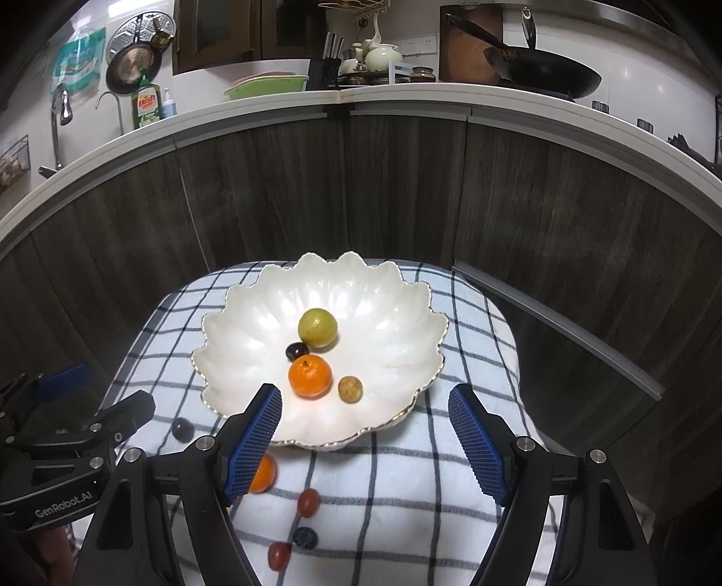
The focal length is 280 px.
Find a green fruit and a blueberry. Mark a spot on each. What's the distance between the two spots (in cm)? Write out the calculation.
Green fruit: at (317, 324), depth ≈ 31.8 cm
Blueberry: at (304, 537), depth ≈ 16.7 cm
Offset in the image plane ≈ 17.1 cm
Depth offset = 31.8 − 16.7 = 15.1 cm
Total distance = √(offset in the image plane² + depth offset²) = √(17.1² + 15.1²) = 22.8 cm
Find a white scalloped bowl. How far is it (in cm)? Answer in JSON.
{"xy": [389, 341], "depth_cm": 34.5}
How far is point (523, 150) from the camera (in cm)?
35.9
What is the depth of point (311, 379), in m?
0.27
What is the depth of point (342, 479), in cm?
22.3
